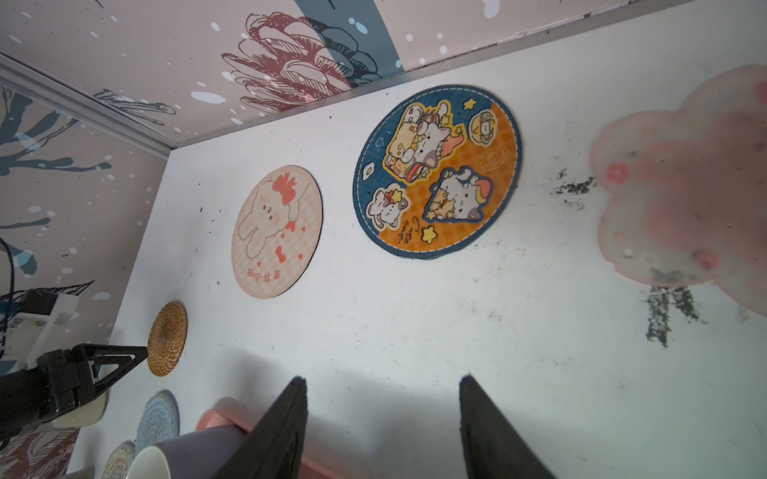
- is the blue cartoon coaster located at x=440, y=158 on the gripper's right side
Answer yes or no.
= yes
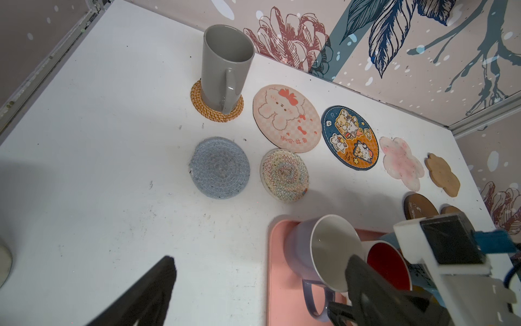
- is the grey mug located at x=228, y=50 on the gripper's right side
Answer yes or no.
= no
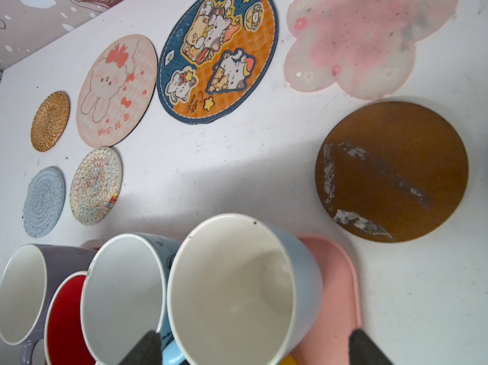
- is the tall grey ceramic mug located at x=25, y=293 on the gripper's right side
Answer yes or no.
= no
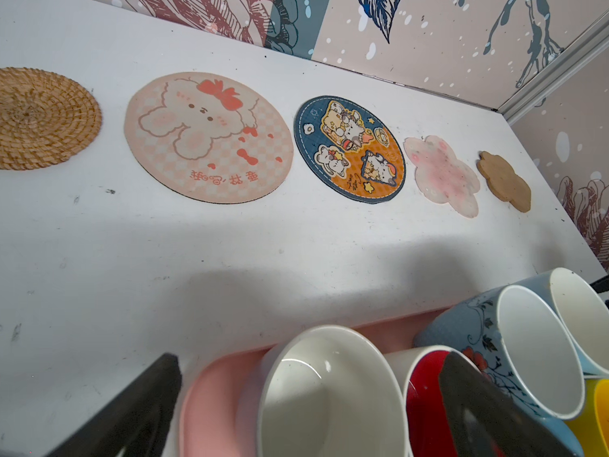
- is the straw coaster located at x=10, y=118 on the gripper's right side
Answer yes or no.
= no
